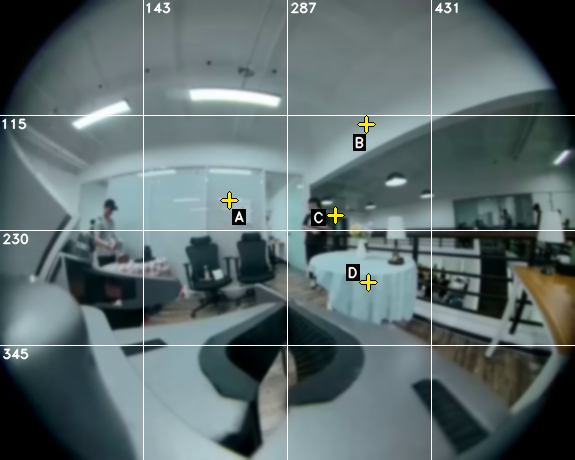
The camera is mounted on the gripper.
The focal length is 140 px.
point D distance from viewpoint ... 78 centimeters
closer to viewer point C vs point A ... point A
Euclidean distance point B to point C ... 472 centimeters
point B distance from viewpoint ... 155 centimeters
